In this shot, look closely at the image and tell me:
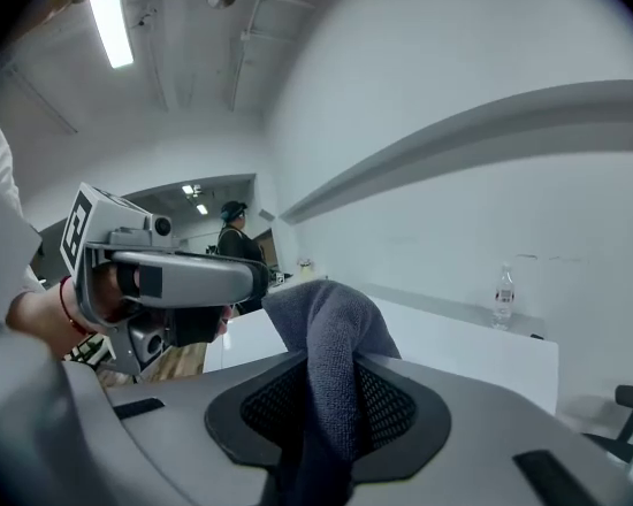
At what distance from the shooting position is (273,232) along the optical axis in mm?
2470

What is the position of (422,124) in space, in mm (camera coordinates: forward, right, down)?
(502, 381, -484)

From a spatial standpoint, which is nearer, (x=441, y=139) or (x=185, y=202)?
(x=441, y=139)

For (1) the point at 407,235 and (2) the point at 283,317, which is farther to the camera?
(1) the point at 407,235

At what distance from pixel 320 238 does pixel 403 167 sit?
104.2 cm

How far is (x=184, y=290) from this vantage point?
8.8 cm

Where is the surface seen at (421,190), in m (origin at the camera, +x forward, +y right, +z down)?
(0.716, 0.487, -0.303)

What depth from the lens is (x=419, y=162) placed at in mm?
691

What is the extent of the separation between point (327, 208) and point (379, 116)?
0.866 meters

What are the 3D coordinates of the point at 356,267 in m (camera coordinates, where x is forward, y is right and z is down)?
(1.278, 0.298, 0.107)

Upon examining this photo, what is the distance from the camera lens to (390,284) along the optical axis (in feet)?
3.284

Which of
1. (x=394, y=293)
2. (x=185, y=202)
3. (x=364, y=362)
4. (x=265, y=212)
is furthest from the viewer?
(x=185, y=202)

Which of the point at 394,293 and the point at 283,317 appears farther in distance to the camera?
the point at 394,293

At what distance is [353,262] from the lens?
50.89 inches

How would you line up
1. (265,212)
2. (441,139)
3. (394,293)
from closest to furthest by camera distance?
(441,139) < (394,293) < (265,212)

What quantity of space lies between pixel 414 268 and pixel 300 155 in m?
1.266

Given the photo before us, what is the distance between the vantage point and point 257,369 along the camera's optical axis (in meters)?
0.073

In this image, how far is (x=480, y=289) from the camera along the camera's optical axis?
0.535 meters

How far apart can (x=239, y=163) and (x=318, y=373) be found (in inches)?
104.15

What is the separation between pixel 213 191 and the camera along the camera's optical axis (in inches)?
185.19

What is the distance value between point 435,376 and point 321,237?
1618 millimetres

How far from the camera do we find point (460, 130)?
474mm

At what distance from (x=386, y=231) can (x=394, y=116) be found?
1.943ft
